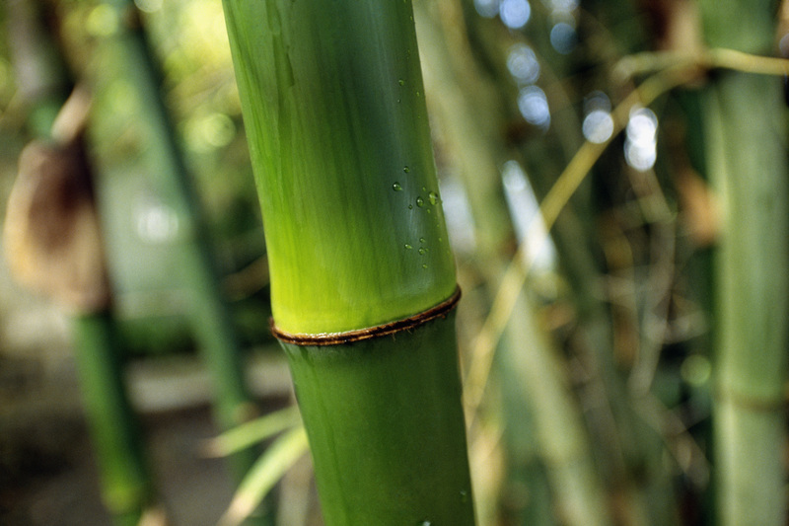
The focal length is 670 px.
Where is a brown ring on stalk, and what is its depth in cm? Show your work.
Pixel: (370, 330)
Endpoints: (279, 339), (457, 304)
Size in the image = √((457 − 279)² + (339 − 304)²) = 181 px
Physical size ≈ 7.3 cm
Depth = focal length × physical size ÷ size in the image = 670 × 7.3 ÷ 181 = 27.0 cm
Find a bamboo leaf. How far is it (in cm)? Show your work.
Pixel: (252, 432)
Endpoints: (205, 452), (298, 413)
Size in the image = √((298 − 205)² + (452 − 413)²) = 101 px
Physical size ≈ 8.0 cm
Depth = focal length × physical size ÷ size in the image = 670 × 8.0 ÷ 101 = 53.1 cm
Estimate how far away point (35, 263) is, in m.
0.539
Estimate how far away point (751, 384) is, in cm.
38.5
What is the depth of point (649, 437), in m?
0.572
